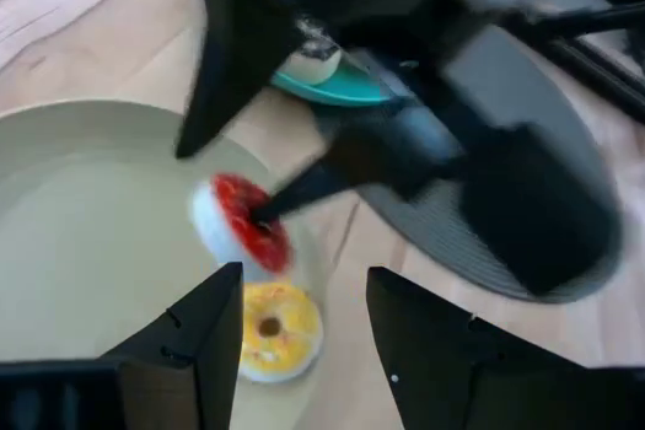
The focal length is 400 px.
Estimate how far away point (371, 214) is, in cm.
27.3
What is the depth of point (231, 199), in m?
0.145
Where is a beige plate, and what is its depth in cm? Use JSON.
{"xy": [41, 251], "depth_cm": 18.5}
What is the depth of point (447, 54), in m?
0.115
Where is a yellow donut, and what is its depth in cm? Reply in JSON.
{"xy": [284, 327], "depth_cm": 19.1}
